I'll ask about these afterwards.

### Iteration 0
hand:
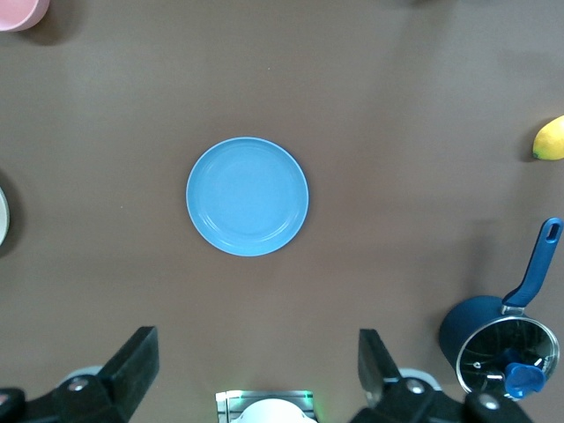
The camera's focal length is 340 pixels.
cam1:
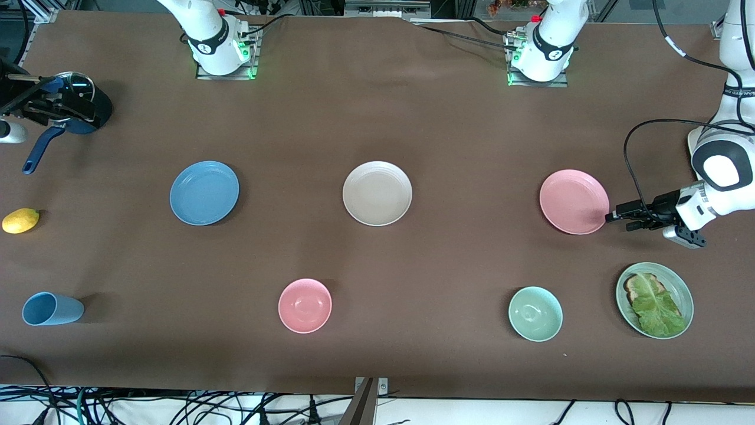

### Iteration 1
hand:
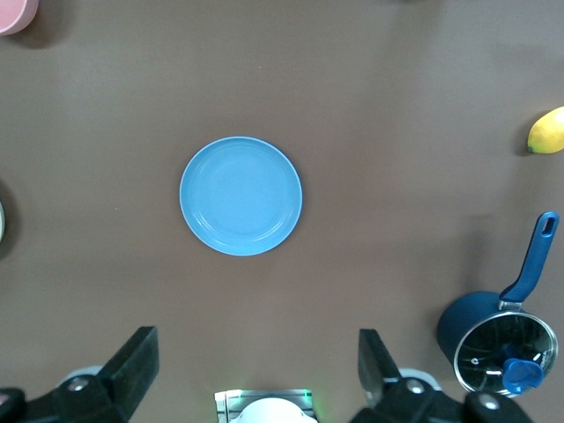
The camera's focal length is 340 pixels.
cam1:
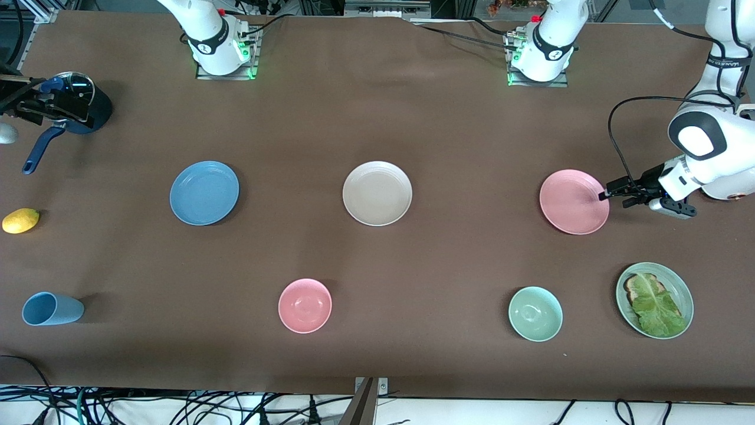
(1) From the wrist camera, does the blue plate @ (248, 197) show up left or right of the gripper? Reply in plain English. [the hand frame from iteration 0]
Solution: Relative to the gripper, the blue plate @ (248, 197) is on the left.
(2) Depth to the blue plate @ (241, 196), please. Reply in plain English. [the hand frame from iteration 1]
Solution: Along the camera's viewing axis, the blue plate @ (241, 196) is 56.9cm out.
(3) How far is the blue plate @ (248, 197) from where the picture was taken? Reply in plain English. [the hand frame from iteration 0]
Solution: Looking through the camera, the blue plate @ (248, 197) is about 57.0cm away.
